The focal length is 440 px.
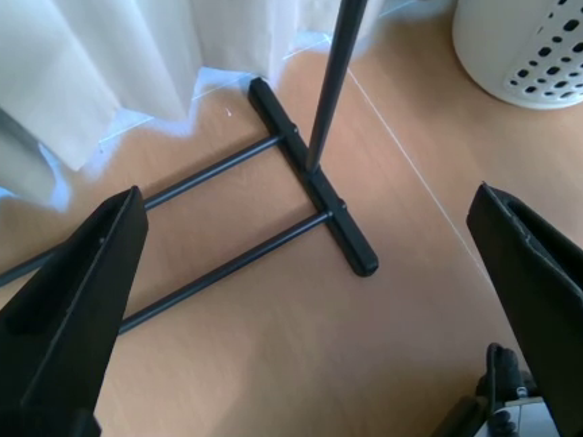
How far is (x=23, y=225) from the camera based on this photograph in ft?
2.43

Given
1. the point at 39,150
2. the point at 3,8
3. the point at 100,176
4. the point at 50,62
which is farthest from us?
the point at 100,176

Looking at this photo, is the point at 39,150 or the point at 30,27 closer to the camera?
the point at 30,27

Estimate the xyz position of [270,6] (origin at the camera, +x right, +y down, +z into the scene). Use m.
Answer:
(-0.030, -0.301, 0.622)

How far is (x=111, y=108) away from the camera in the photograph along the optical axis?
2.397 feet

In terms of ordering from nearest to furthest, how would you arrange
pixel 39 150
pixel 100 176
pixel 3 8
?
1. pixel 3 8
2. pixel 39 150
3. pixel 100 176

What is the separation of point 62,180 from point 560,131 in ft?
3.00

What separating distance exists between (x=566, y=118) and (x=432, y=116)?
0.26 m

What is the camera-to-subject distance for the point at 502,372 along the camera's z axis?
49.0cm

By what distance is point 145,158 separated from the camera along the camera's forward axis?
2.579 feet

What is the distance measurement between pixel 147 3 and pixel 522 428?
63.6 centimetres

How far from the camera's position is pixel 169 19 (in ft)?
1.96

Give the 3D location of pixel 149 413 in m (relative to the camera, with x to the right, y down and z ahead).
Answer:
(-0.220, 0.300, 0.670)

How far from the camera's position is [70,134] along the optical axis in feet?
2.15

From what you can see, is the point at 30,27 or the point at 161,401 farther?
the point at 161,401

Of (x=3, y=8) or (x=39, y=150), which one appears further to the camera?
(x=39, y=150)

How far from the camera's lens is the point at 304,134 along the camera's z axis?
812mm

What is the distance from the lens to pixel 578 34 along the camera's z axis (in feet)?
2.04

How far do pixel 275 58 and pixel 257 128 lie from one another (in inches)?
4.98

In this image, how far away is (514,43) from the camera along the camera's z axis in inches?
27.86

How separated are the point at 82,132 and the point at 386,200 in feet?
1.69

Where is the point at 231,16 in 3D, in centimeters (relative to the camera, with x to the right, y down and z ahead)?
(-8.9, -30.0, 65.1)

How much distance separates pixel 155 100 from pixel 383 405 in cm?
60.4
